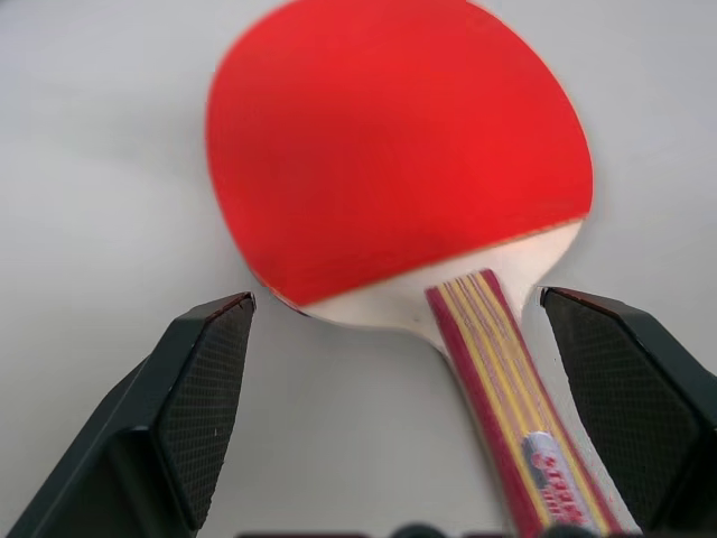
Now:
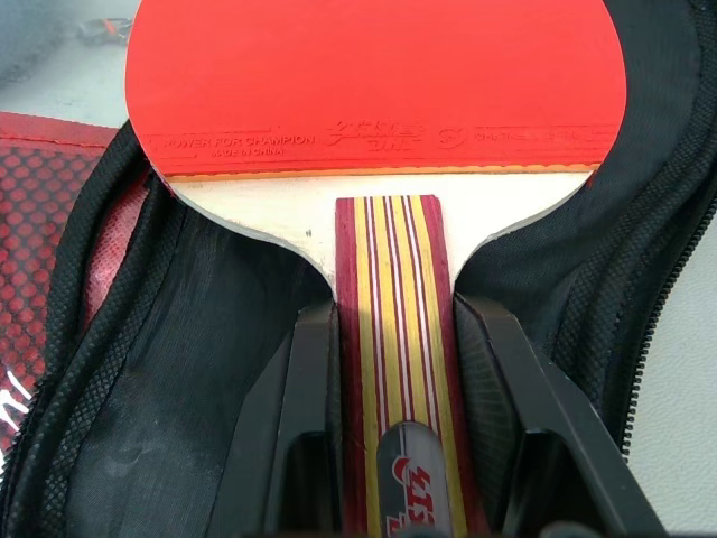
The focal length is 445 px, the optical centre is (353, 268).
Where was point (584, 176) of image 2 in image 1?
moved
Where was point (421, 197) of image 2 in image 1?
moved
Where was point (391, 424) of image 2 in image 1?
moved
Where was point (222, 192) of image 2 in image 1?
moved
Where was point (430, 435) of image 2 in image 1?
moved
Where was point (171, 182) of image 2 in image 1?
moved
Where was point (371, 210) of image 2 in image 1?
moved
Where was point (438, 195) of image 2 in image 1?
moved
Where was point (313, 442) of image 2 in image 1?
on the gripper
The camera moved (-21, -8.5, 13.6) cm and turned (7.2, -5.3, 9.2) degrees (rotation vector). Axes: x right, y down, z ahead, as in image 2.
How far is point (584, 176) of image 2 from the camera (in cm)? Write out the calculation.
Match in image 1: it moved, so can't triangulate
Estimated depth ≈ 11.1 cm
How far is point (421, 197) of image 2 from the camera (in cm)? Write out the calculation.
Match in image 1: it moved, so can't triangulate
Estimated depth ≈ 10.4 cm
